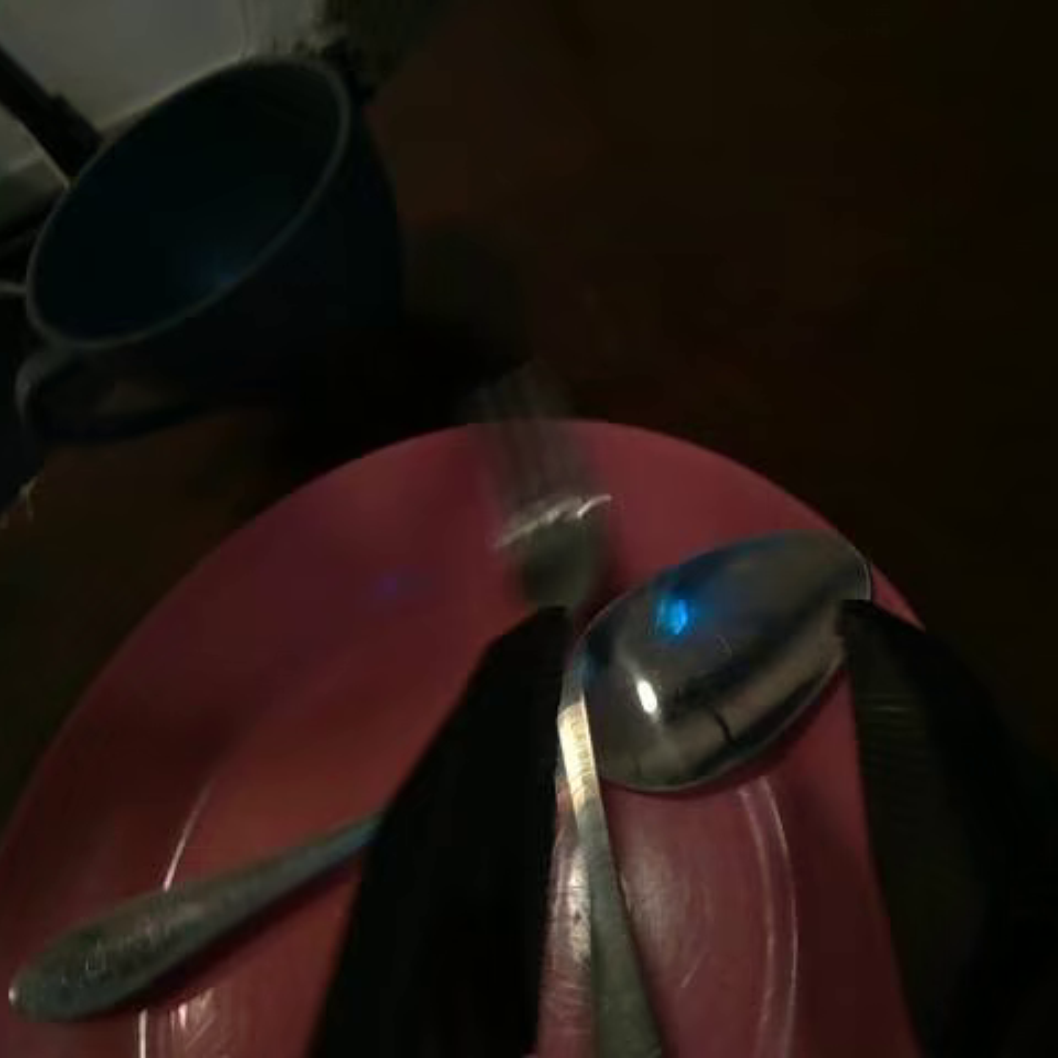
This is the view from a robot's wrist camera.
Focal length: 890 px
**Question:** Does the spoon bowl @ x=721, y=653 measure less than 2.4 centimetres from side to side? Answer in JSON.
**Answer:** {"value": false}

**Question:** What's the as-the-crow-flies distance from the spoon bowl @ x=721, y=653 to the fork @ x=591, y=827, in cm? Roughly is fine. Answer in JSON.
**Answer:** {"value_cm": 4}

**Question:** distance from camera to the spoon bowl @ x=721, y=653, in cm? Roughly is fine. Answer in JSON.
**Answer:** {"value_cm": 16}

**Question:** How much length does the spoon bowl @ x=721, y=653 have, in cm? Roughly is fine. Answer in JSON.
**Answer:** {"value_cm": 6}

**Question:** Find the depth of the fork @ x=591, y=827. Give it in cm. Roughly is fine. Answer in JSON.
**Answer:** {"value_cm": 16}

